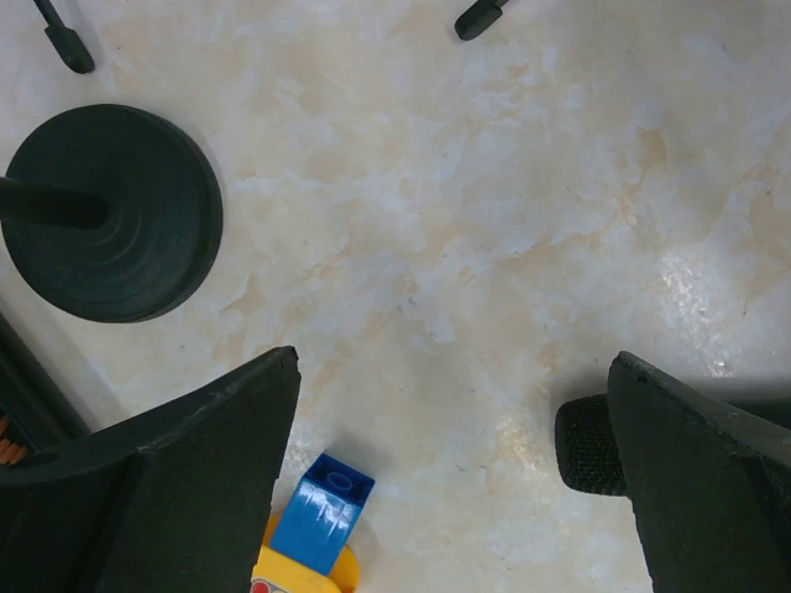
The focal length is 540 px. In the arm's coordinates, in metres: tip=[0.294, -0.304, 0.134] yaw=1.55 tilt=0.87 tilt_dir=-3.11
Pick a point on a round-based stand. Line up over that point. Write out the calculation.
Round-based stand: pixel (120, 271)
Where the gripper would land: (461, 334)
Error right in the image ≈ -0.166 m
Error up in the image ≈ 0.032 m
Image right, in the arm's axes = (cos(yaw), sin(yaw)) = (cos(1.55), sin(1.55)) = (0.021, 1.000)
Image up, in the arm's axes = (-sin(yaw), cos(yaw)) = (-1.000, 0.021)
Move = error right × image right + error up × image up = -0.166 × (0.021, 1.000) + 0.032 × (-1.000, 0.021) = (-0.035, -0.165) m
New position = tip + move = (0.294, -0.304) + (-0.035, -0.165) = (0.259, -0.469) m
Length of the move = √((-0.035)² + (-0.165)²) = 0.169 m
Lined up before the move (within 0.02 m)? 0.169 ≥ 0.02, so no
